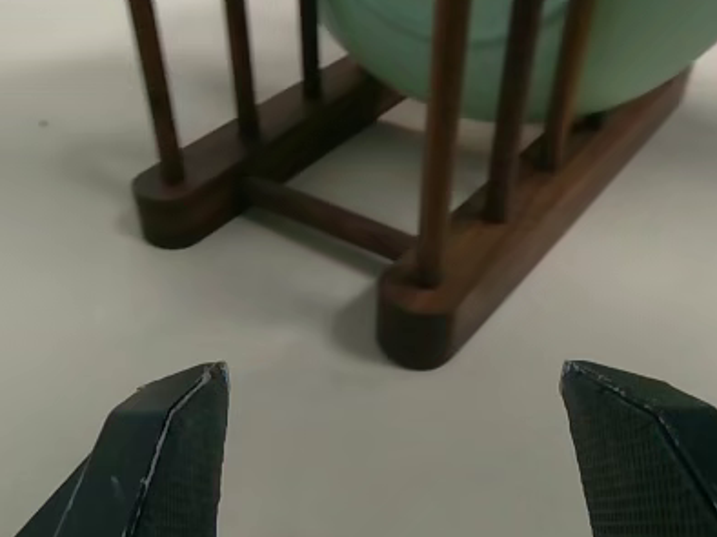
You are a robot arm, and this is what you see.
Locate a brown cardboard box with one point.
This photo doesn't show any brown cardboard box.
